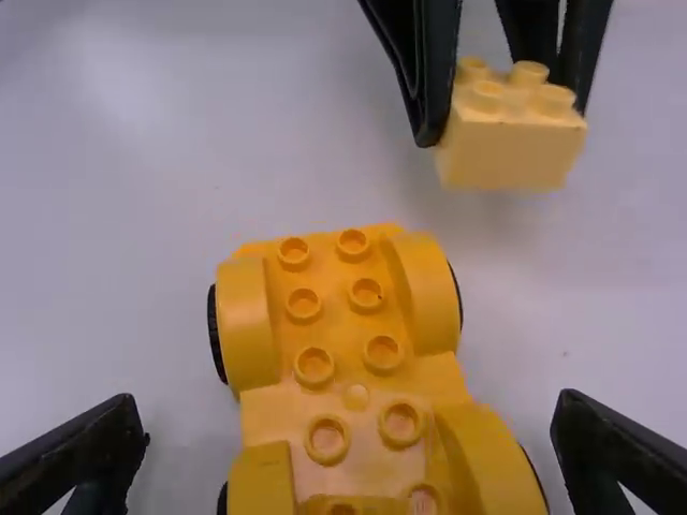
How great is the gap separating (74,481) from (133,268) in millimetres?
77

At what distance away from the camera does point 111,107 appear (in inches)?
7.30

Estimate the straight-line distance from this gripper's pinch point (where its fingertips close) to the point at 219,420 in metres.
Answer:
0.04

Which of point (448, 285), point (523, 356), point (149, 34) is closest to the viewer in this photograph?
point (448, 285)

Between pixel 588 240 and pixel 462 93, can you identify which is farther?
pixel 588 240

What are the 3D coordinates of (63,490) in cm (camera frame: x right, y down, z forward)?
(-4.7, 3.9, 7.0)

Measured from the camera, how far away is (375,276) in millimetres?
106

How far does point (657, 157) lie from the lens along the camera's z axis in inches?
6.92

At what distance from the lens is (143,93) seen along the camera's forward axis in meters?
0.19

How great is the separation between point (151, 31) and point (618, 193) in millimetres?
239

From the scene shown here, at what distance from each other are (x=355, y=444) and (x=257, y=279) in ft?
0.14

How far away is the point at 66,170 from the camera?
0.535 feet

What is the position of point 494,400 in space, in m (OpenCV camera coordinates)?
(0.041, 0.038, 0.116)

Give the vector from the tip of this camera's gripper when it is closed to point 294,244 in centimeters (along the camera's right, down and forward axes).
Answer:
(-1.4, -4.0, 1.6)

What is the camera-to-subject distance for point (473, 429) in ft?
0.26

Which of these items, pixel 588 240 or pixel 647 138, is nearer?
pixel 588 240

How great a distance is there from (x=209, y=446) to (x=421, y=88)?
10.7cm

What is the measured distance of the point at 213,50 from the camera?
214 mm

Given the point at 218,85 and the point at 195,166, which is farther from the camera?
the point at 218,85

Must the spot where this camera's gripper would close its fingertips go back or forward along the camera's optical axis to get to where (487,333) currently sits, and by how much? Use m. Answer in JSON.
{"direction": "forward", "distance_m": 0.033}

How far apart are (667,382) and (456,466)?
8.4 centimetres

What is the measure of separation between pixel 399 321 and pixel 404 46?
7.8cm

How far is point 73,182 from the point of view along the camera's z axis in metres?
0.16

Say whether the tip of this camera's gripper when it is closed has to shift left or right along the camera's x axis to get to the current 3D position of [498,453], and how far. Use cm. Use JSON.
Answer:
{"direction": "right", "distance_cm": 2.6}

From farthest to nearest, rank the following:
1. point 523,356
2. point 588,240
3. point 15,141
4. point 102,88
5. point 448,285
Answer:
point 102,88 → point 15,141 → point 588,240 → point 523,356 → point 448,285

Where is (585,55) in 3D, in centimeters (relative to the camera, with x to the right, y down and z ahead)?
(6.1, -5.2, 10.5)

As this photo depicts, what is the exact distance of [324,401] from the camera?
0.294 ft
